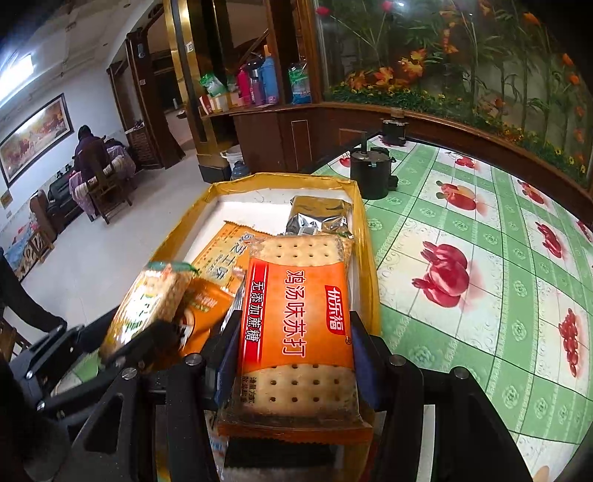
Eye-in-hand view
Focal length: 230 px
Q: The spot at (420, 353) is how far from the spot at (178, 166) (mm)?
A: 3617 mm
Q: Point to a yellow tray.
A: (364, 267)
